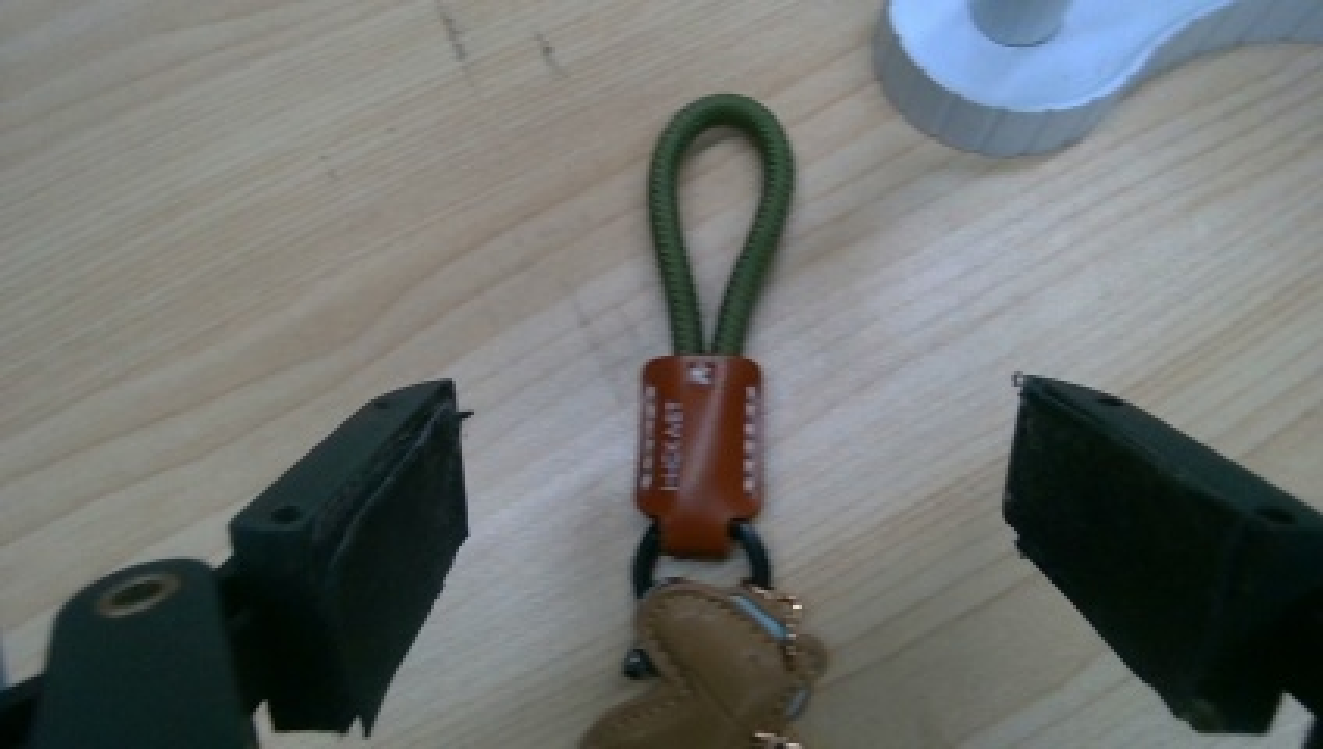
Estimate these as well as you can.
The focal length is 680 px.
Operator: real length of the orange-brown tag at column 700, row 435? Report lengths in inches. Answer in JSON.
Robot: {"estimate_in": 1.6}
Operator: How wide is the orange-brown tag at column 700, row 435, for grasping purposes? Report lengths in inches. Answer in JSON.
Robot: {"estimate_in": 1.0}
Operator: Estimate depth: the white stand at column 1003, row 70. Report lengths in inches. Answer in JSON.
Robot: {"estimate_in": 5.8}
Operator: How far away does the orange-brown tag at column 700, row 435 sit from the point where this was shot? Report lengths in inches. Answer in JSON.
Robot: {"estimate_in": 5.4}
